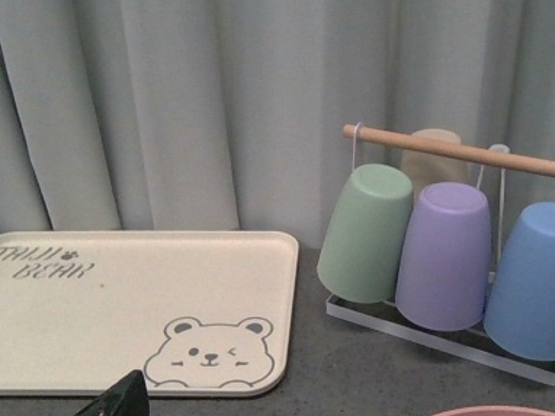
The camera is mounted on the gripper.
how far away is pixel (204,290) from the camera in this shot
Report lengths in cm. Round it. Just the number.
63

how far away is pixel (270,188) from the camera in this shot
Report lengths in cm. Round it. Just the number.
69

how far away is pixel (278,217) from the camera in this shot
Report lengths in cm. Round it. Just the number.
71

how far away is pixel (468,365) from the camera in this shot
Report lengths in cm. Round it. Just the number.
50

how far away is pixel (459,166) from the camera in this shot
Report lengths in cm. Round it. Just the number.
53

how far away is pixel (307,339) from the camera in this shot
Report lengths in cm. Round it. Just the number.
55

